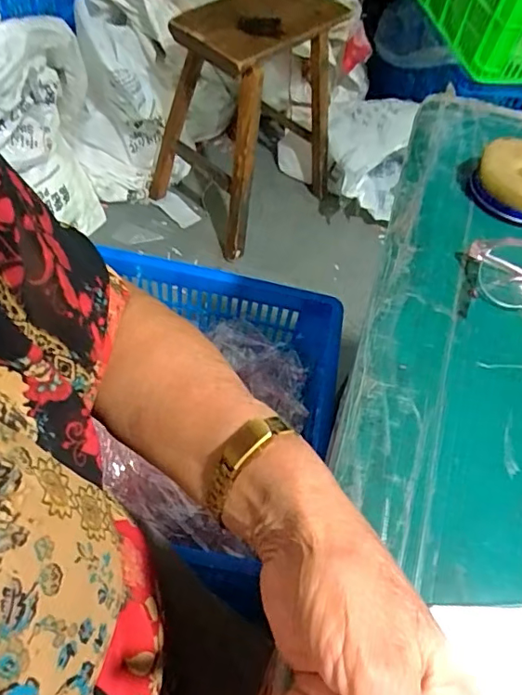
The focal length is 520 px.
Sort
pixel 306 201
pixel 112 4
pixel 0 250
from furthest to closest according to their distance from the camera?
pixel 306 201 → pixel 112 4 → pixel 0 250

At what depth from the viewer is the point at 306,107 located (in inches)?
62.73

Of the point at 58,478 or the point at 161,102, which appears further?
the point at 161,102

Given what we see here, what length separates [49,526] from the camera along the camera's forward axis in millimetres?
229

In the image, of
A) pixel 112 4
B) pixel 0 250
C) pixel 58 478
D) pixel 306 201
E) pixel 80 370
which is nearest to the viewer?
pixel 0 250

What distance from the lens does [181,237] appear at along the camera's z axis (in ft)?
4.583

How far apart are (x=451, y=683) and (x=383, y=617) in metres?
0.034

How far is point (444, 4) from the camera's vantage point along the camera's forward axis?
1.376m

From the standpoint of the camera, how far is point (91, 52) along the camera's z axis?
1133 millimetres

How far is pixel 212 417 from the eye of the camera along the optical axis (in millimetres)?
266

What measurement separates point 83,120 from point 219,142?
41.6 cm

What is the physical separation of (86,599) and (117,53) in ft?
4.164

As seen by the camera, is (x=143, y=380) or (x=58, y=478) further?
(x=143, y=380)

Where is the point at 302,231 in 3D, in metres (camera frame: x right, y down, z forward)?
(0.113, -0.324, 1.515)

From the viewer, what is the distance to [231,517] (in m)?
0.245

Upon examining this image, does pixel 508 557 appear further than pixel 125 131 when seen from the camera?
No

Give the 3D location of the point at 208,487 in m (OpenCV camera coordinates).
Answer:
(-0.027, 0.071, 0.258)

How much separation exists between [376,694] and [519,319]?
0.890ft

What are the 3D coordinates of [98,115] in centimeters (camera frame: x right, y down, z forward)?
(-39.8, -56.5, 130.3)

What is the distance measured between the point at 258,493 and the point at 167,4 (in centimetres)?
139.6

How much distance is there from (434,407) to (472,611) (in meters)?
0.114

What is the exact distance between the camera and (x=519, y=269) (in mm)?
376

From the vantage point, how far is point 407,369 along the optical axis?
1.077 feet
